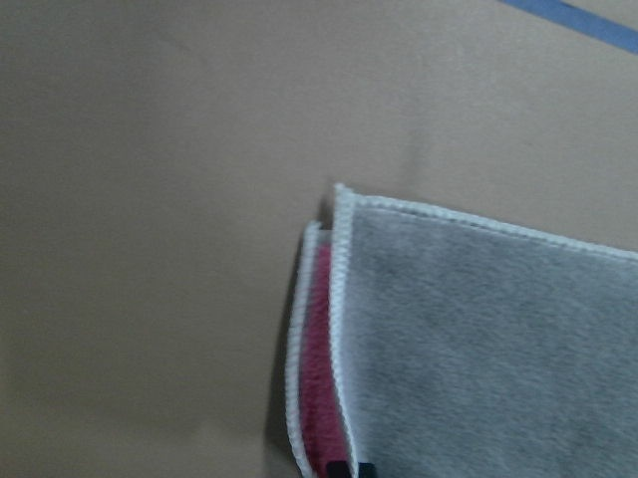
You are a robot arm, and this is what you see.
1. is point [80, 149] closer than 20 in to the camera
yes
2. Please tell me the depth of point [546, 319] as seen from the camera. [inches] Tell me briefly.
In camera coordinates, point [546, 319] has a depth of 7.3 in.
3. I need to know: is point [270, 56] over 12 in from the camera?
no
4. Depth to point [437, 218], please. [inches] Tell me briefly.
Point [437, 218] has a depth from the camera of 7.1 in.
5. Estimate how far from the lens point [43, 302] is. [inches] Tell me briefly.
Looking through the camera, point [43, 302] is about 6.3 in away.
